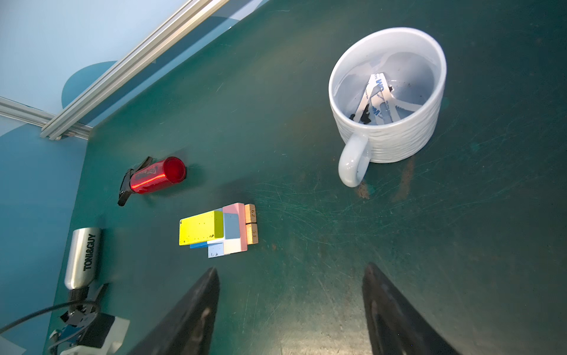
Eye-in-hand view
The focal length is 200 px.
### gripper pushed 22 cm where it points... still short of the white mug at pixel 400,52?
No

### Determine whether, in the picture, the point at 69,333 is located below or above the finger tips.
Below

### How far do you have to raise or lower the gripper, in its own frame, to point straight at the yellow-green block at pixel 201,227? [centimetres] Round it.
Down 8 cm

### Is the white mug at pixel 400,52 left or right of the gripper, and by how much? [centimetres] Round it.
Right 12 cm

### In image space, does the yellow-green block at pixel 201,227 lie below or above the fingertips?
Above

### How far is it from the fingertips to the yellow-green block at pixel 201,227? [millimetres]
Around 175 mm

